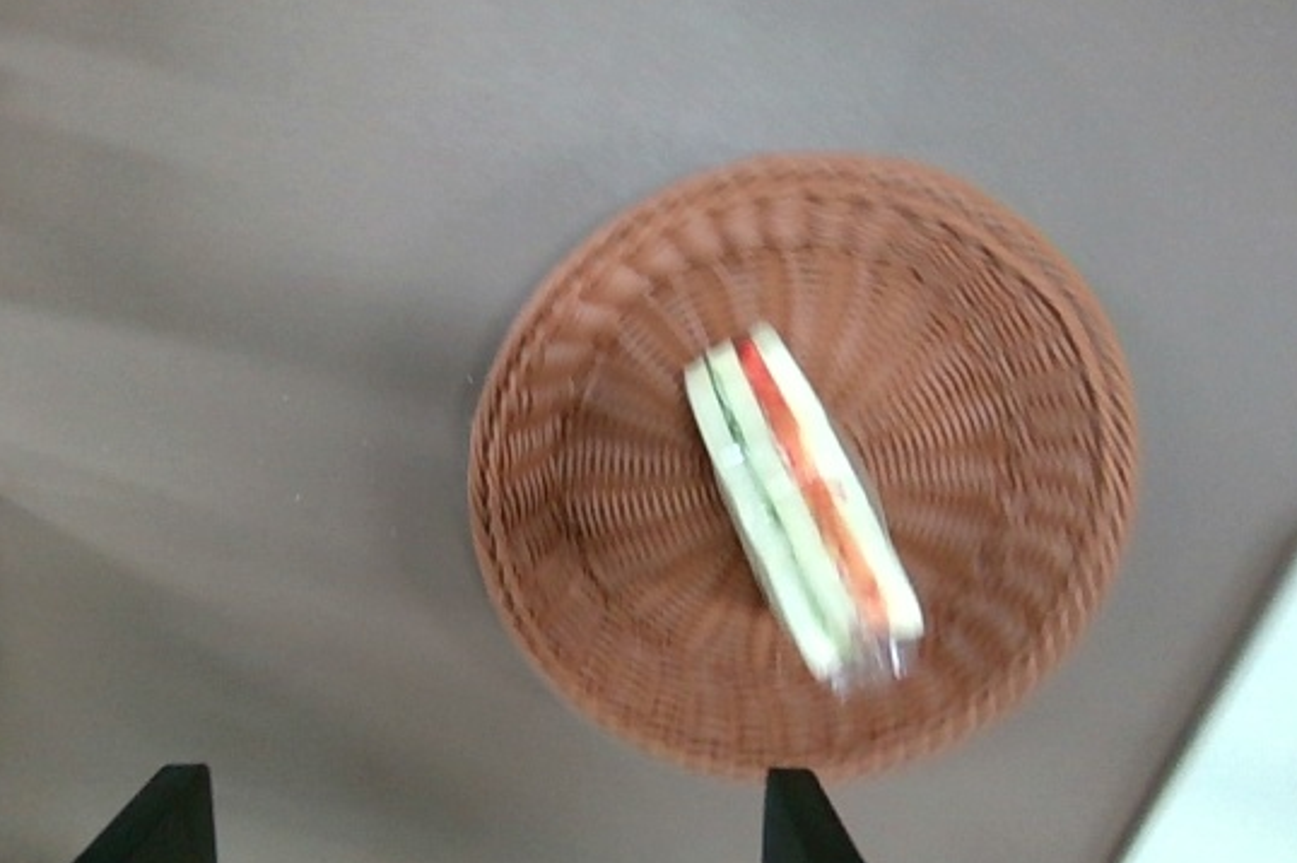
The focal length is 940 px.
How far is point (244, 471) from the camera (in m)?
0.488
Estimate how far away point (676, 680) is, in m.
0.481
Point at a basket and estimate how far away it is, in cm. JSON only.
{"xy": [560, 589], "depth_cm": 46.7}
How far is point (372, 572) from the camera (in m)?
0.501
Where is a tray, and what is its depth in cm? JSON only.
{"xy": [1247, 832], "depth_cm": 51.1}
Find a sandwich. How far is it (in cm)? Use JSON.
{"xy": [801, 505], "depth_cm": 37.9}
